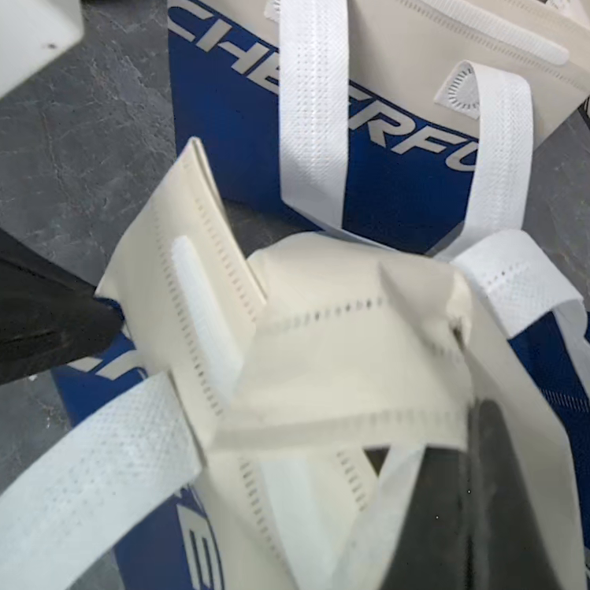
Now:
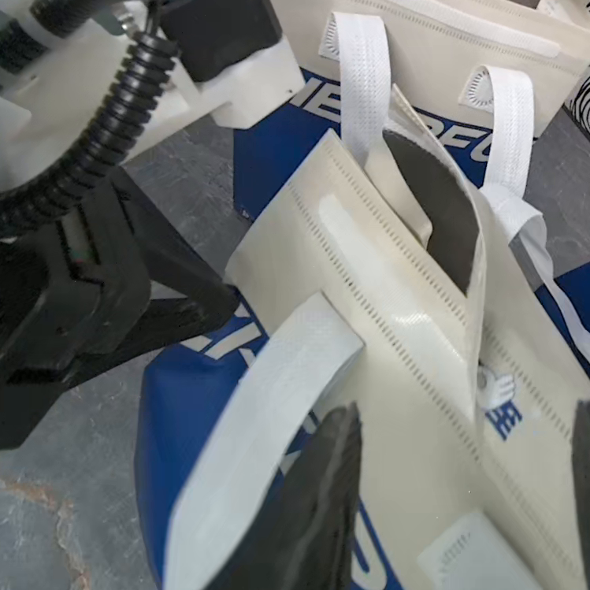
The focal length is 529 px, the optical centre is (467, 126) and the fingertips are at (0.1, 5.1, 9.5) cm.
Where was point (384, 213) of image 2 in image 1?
[246, 287]
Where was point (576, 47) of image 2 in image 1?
[588, 58]
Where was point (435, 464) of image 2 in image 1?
out of view
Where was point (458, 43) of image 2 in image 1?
[439, 30]
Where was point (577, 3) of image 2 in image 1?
out of view
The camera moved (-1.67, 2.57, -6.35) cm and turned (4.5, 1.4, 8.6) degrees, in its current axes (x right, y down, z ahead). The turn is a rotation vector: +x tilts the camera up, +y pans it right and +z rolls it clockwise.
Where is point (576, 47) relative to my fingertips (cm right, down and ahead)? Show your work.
Same point in image 1: (588, 58)
Lens distortion: small
With the camera's turn undone = (588, 58) rotated by (-4.5, -1.4, -8.6) degrees = (565, 84)
Disparity in y = 84 − 47 = 37 px
Pixels from centre = 84 − 126 = -42 px
Depth = (focal length × move down − pixels from centre × move ahead) ÷ disparity = (529 × 2.57 − (-42) × (-6.35)) ÷ 37 = (1359.53 − 266.7) ÷ 37 = 1092.83 ÷ 37 = 29.5 cm
Right of the camera ≈ 6.1 cm
Down from the camera ≈ -4.1 cm
Offset = (right, down, depth) − fingertips = (6.1, -4.1, 29.5) − (0.1, 5.1, 9.5) = (6.0, -9.2, 20.0) cm
Between the fingers? no
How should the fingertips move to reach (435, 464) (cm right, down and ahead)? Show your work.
Same point in image 1: out of view, so can't triangulate
Depth ≈ 16.5 cm
Right of the camera ≈ -1.0 cm
Down from the camera ≈ 9.8 cm
Offset = (right, down, depth) − fingertips = (-1.0, 9.8, 16.5) − (0.1, 5.1, 9.5) = (-1.1, 4.7, 7.0) cm
Between the fingers? no
